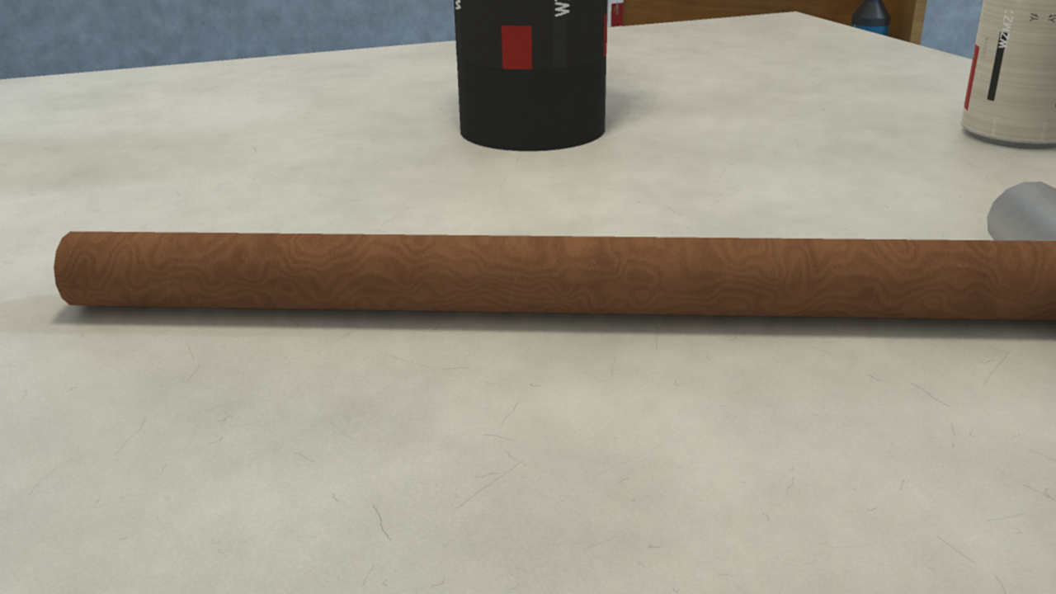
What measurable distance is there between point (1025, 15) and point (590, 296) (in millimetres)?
278

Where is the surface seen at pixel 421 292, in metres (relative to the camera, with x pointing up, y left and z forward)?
(0.001, 0.033, 0.300)

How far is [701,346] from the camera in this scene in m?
0.290

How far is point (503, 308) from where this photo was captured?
30.4cm

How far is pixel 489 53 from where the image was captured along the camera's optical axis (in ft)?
1.487

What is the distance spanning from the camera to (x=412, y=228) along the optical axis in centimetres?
38.1

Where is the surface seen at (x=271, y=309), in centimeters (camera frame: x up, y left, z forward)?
(-0.4, 8.5, 31.8)

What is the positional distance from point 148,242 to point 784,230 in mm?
231

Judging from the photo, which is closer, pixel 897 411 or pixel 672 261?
pixel 897 411

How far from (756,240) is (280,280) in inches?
5.88

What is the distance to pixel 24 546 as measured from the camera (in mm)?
214

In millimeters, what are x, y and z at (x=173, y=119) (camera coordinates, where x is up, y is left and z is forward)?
(99, 197, 533)

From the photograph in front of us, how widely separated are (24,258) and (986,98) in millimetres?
428

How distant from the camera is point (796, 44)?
2.244 feet

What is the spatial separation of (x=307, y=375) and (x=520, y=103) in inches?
8.75

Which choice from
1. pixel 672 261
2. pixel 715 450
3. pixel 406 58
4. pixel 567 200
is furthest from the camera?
pixel 406 58

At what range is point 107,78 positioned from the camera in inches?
24.57

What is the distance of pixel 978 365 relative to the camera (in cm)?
27.8

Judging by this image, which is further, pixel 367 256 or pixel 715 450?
pixel 367 256

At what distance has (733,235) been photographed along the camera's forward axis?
0.369 meters

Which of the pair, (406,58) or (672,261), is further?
(406,58)

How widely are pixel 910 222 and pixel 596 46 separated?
0.563 feet

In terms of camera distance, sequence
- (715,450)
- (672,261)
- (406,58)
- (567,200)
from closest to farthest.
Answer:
1. (715,450)
2. (672,261)
3. (567,200)
4. (406,58)
